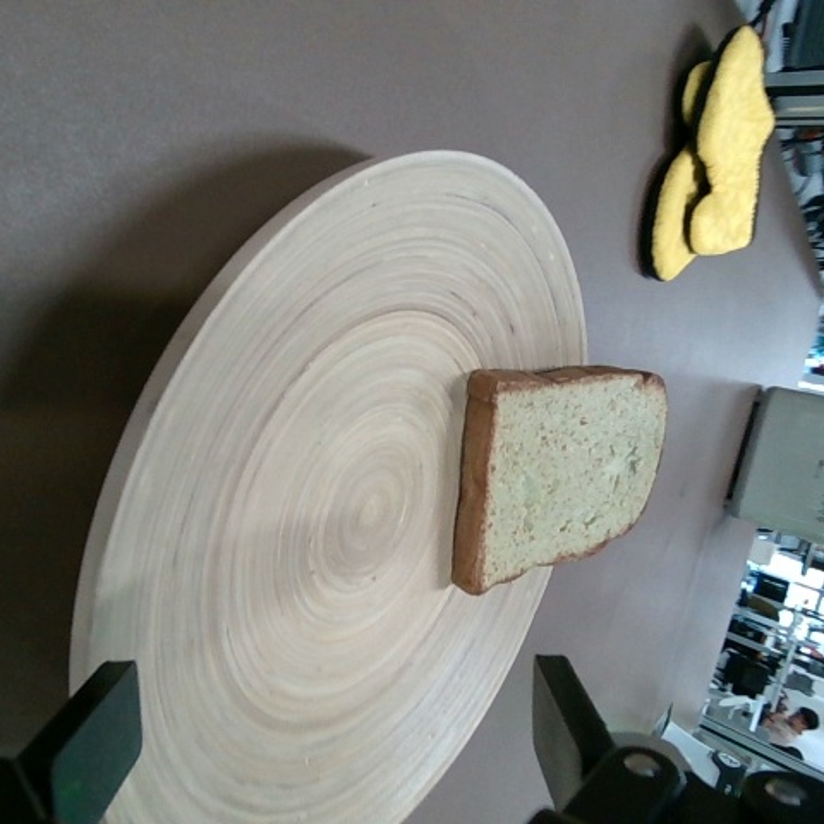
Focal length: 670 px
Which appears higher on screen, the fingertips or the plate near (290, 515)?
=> The plate near (290, 515).
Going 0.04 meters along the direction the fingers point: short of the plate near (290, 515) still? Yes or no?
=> Yes.
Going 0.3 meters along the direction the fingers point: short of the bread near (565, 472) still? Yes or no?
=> No.
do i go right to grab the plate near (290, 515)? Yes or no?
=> No.
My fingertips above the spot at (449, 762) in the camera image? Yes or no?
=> Yes.
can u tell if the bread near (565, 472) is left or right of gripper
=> Right.
